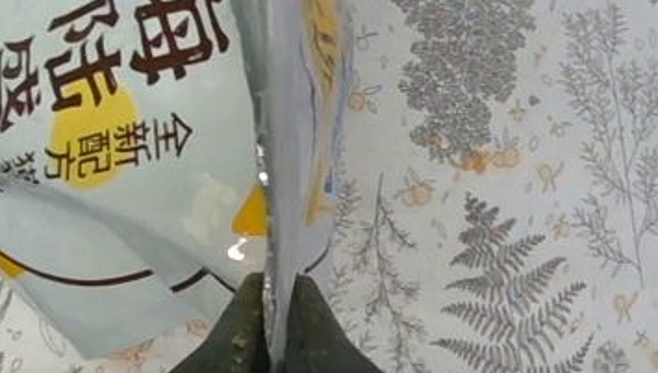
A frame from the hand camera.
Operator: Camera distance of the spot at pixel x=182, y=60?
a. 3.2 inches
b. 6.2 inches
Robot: b
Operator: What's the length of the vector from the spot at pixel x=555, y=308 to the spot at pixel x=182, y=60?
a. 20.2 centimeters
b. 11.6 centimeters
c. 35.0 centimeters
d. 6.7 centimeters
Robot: c
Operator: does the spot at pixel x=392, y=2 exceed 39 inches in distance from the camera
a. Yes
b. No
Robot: b
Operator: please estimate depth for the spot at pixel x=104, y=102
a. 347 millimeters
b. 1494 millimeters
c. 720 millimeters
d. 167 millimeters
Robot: d
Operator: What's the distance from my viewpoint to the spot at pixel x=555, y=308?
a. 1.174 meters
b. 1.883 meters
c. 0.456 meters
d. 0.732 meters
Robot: c
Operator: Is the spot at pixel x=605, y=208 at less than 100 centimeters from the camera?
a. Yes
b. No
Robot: a
